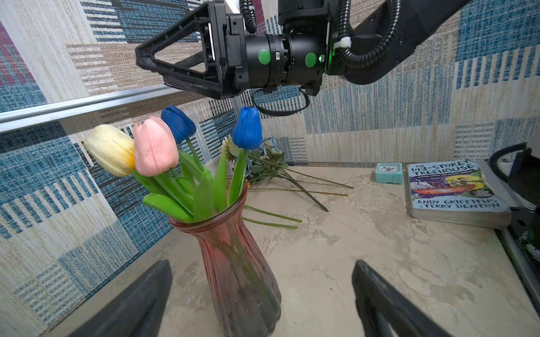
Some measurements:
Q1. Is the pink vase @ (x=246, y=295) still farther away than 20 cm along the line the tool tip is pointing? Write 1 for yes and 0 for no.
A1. 0

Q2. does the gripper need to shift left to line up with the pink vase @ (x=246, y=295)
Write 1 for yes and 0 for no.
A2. 1

